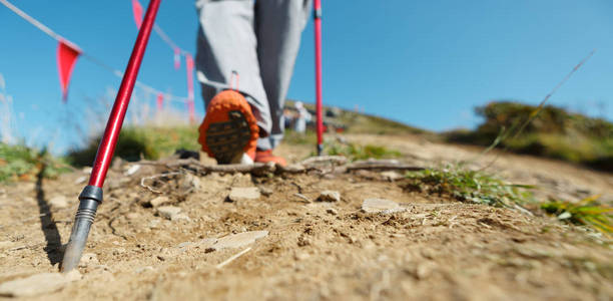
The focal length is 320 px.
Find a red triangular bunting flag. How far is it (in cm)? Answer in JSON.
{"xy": [66, 64], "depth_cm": 113.6}
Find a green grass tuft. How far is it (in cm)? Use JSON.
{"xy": [470, 187], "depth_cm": 50.3}
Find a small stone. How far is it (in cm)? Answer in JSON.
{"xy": [238, 240], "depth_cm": 32.8}
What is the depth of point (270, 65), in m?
0.65
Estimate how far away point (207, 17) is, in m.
0.59
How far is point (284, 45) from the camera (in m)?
0.64
